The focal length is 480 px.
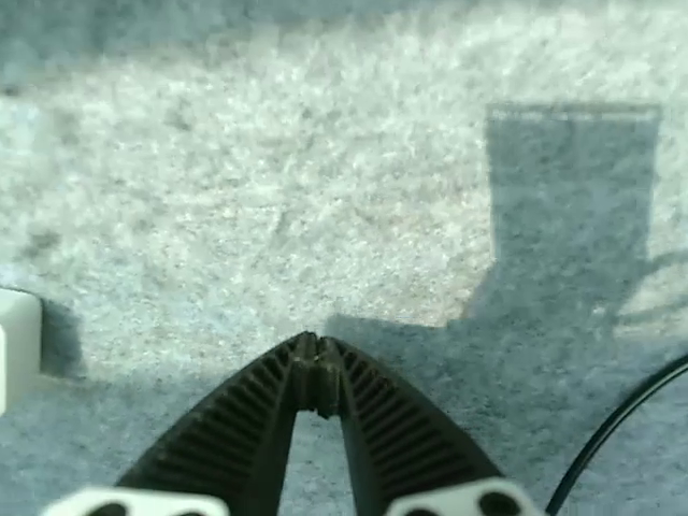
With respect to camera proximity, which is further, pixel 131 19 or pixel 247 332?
pixel 247 332

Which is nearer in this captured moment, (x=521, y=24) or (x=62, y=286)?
(x=521, y=24)

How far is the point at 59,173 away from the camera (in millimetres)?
117

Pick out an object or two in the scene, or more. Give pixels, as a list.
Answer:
- black cable (608, 426)

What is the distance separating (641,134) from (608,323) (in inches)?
2.10

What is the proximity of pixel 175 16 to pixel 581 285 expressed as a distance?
11.6 centimetres

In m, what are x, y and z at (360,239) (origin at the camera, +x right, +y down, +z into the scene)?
(0.001, -0.005, 0.124)

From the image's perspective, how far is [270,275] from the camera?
13.0 cm

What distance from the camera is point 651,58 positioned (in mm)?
101

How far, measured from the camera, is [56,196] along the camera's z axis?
0.394 feet

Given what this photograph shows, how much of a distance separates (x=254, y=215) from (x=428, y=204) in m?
0.043

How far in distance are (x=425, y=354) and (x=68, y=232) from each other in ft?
0.335

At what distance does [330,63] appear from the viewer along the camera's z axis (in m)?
0.103

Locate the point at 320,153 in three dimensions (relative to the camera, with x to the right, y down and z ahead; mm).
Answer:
(-8, -25, 113)

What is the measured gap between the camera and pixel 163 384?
0.152 m

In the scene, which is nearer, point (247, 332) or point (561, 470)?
point (247, 332)

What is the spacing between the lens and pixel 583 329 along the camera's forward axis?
13.7cm

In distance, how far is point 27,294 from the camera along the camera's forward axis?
13.5 cm
